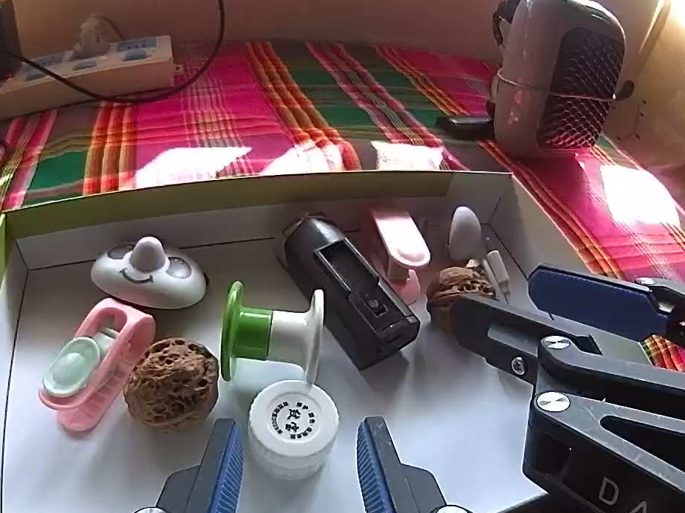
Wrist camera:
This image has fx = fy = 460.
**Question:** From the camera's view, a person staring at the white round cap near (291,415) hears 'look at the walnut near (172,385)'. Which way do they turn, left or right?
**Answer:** left

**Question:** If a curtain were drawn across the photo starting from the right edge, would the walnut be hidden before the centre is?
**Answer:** no

